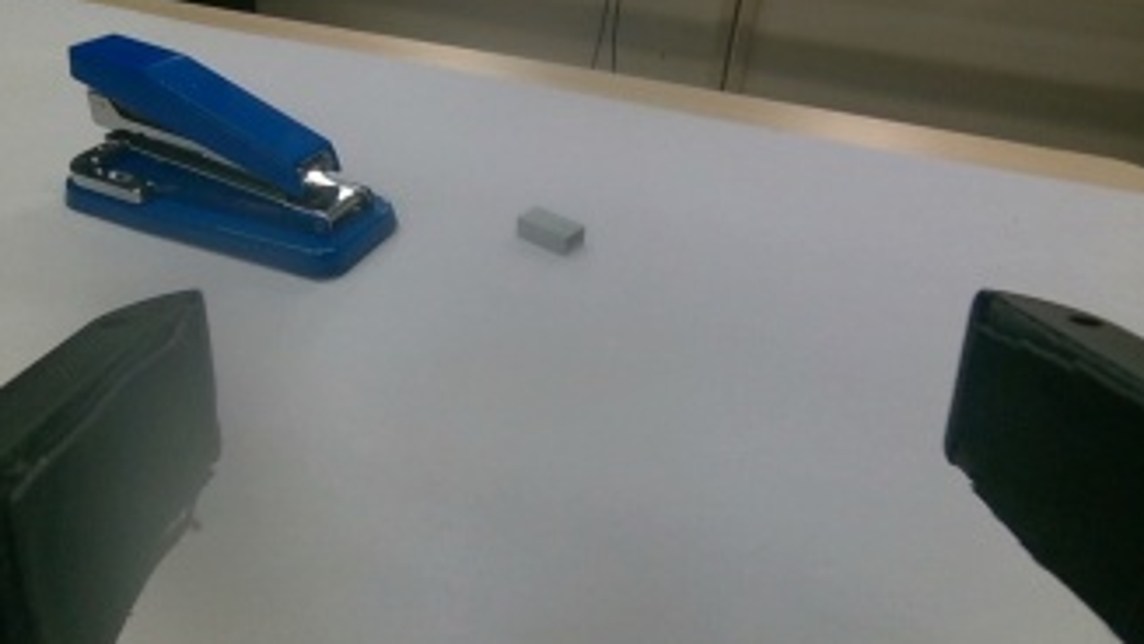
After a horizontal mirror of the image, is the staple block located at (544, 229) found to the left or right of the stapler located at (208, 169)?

left

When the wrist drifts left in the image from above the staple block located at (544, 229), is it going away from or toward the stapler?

toward

